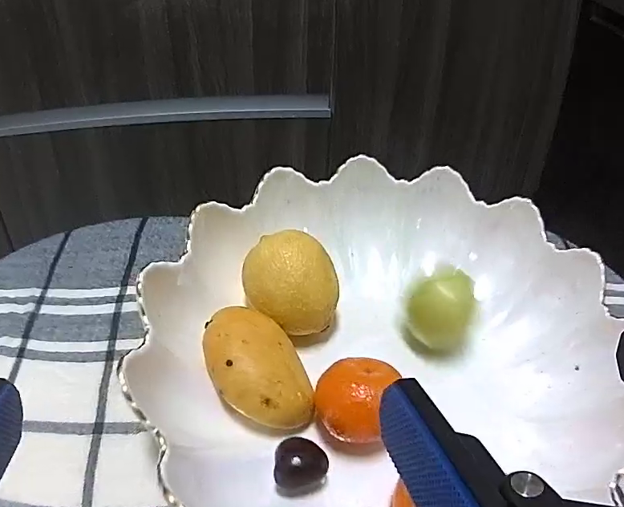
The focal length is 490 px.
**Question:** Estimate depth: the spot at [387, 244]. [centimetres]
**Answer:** 34.5 cm, roughly.

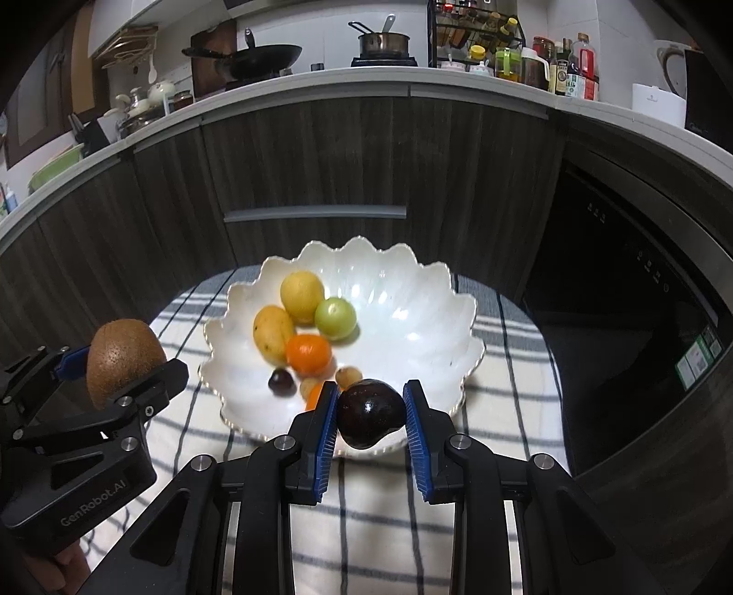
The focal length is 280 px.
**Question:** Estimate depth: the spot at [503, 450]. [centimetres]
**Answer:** 23.0 cm, roughly.

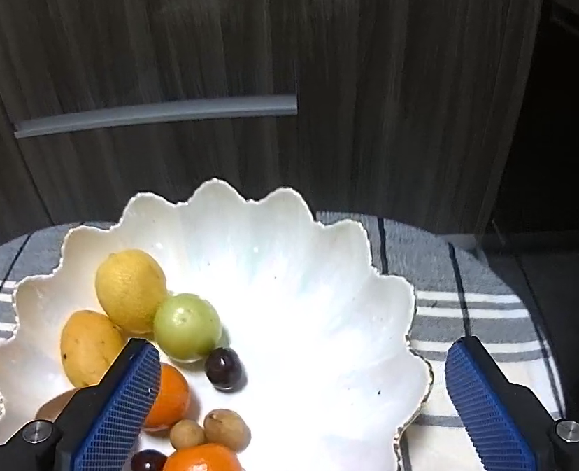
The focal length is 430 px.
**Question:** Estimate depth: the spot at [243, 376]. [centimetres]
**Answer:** 29.3 cm, roughly.

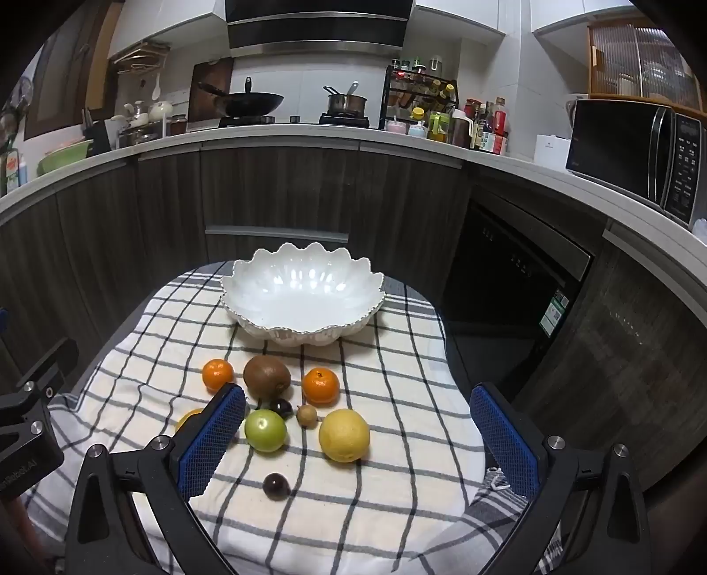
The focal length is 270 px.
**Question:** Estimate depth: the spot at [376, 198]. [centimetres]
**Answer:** 89.8 cm, roughly.

